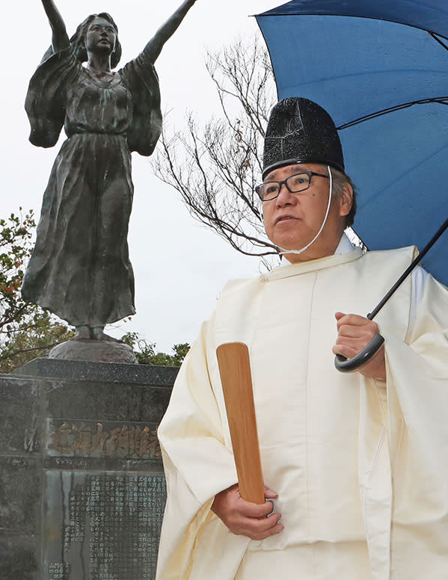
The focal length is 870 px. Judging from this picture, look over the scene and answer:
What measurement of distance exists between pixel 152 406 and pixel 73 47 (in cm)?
233

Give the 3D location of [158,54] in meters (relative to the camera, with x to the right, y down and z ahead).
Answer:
(-0.41, -1.47, 5.44)

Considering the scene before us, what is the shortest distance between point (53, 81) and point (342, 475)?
3712 millimetres

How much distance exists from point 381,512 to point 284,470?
311 mm

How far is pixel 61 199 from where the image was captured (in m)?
5.26

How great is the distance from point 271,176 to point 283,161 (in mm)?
60

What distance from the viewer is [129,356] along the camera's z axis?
16.6ft

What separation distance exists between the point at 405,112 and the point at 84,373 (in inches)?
96.3

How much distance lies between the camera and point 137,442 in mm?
4650

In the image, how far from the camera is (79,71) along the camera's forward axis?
5370 millimetres

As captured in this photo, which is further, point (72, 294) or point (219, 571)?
point (72, 294)

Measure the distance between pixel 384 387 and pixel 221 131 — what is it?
38.3 feet

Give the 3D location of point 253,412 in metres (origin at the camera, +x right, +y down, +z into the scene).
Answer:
(0.08, 0.33, 2.31)

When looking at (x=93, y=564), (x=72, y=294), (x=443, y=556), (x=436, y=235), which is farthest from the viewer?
(x=72, y=294)

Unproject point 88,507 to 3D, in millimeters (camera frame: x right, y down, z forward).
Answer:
(-688, 1104, 4411)

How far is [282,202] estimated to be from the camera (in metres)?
2.69

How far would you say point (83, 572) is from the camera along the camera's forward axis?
169 inches

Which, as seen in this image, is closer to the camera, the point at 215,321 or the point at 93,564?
the point at 215,321

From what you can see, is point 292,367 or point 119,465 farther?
point 119,465

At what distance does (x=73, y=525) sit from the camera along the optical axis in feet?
14.3

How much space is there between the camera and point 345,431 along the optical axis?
2425mm

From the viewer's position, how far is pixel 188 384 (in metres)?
2.78

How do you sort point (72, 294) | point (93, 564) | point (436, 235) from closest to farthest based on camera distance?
point (436, 235) → point (93, 564) → point (72, 294)
